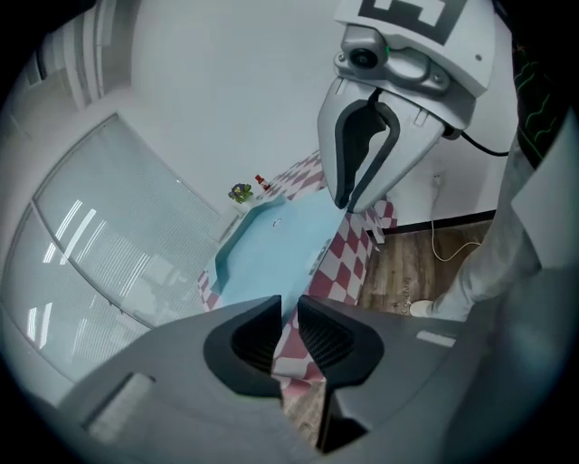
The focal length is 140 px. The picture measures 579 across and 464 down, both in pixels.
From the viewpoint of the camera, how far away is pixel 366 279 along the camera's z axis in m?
0.837

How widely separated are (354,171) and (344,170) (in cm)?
2.2

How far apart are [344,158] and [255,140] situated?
82.8 cm

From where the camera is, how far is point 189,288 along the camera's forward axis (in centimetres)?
88.3

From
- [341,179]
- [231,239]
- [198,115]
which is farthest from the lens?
[198,115]

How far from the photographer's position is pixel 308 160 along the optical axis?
1.937 feet

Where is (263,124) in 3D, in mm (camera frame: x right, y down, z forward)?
(-136, -579, 629)

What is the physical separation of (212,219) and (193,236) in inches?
8.42

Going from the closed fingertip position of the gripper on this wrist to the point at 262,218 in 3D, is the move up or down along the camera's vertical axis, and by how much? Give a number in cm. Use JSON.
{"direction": "up", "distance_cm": 9.3}

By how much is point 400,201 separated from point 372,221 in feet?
0.919

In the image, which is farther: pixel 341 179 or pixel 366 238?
pixel 366 238

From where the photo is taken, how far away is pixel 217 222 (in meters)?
1.070

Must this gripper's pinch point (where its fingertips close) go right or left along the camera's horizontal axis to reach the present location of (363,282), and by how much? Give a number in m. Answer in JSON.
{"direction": "right", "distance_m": 0.297}

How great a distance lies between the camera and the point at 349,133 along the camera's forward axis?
96mm

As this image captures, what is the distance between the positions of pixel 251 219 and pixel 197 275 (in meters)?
0.819

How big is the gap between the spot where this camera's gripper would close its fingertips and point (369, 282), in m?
0.933

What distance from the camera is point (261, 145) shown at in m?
0.738

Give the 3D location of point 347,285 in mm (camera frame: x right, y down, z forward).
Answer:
(198, 183, 420)

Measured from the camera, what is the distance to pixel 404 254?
747 millimetres

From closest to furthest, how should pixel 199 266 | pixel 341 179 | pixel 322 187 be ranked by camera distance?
pixel 341 179
pixel 322 187
pixel 199 266

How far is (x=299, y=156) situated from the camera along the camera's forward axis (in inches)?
27.79

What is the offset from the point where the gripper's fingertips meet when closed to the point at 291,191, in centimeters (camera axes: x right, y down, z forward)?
(0.2, -18.7, 34.7)

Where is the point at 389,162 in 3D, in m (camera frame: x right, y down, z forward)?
(0.069, -0.047, 0.075)

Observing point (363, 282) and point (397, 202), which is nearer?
point (363, 282)

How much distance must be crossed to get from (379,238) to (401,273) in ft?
0.928

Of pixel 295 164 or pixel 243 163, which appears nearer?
pixel 295 164

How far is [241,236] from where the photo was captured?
0.507 meters
